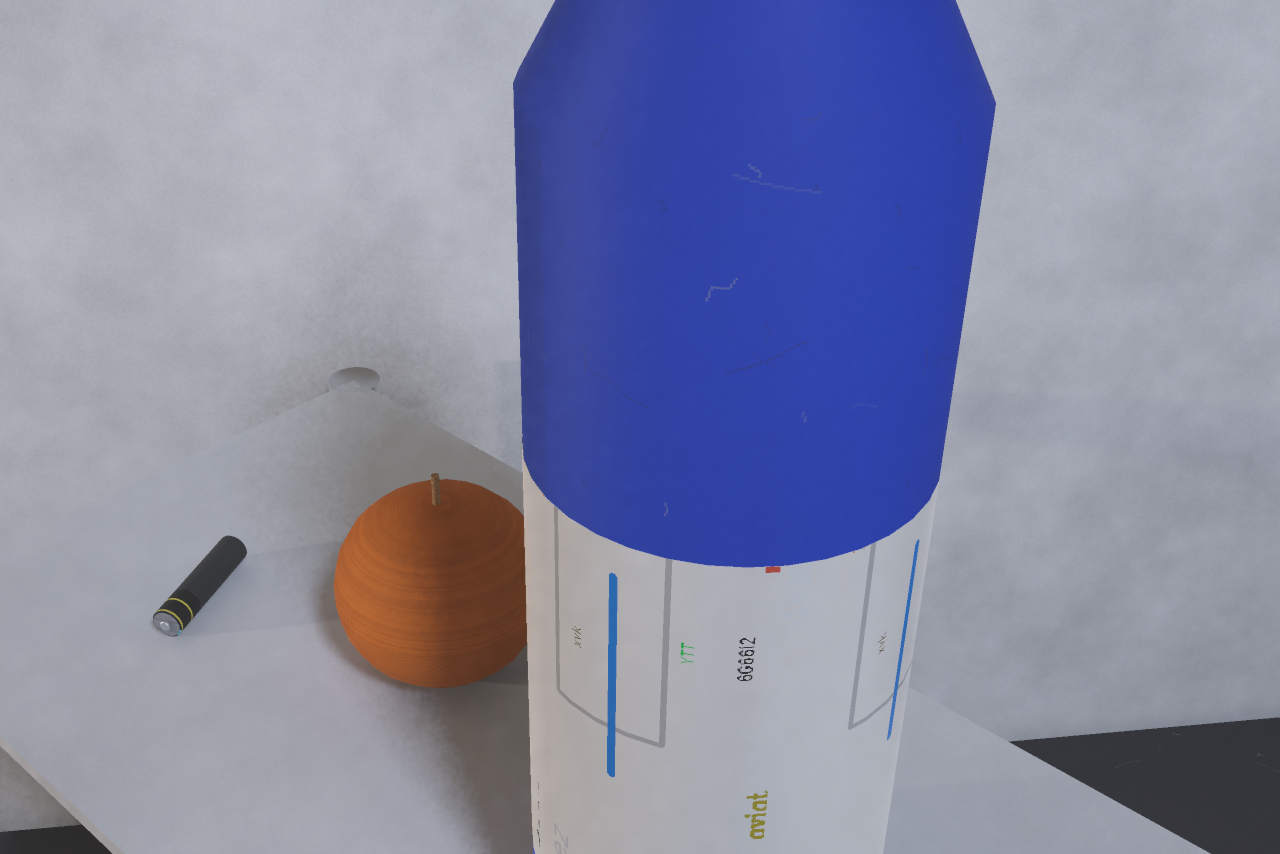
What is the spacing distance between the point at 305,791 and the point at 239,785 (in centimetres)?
2.0

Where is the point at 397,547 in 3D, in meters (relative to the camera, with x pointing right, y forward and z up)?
(-0.072, 0.449, -0.036)

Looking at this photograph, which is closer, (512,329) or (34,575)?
(34,575)

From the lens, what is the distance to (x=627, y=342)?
0.867ft

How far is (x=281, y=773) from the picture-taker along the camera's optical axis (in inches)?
17.64

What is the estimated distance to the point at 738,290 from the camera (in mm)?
252

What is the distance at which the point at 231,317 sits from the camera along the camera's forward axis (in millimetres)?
646

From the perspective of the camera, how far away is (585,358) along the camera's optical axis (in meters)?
0.27

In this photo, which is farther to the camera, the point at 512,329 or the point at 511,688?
the point at 512,329

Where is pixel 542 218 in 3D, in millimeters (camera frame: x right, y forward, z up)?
(-17, 268, 37)

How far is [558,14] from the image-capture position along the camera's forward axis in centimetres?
26.4

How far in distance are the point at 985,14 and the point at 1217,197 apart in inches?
5.86

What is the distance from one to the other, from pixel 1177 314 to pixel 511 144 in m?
0.33

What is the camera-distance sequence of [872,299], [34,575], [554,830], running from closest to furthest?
[872,299] → [554,830] → [34,575]

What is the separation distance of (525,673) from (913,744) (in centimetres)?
12.4

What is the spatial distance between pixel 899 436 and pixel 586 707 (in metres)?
0.09

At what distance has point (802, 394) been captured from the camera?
264mm

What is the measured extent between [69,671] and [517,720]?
0.14 metres

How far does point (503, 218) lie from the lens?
25.15 inches

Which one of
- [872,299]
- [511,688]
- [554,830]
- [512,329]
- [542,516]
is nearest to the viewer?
[872,299]

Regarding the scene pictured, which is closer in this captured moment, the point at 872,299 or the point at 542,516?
the point at 872,299

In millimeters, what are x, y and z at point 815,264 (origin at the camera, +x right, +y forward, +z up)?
(29, 250, 27)

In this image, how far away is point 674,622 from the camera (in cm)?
29.2
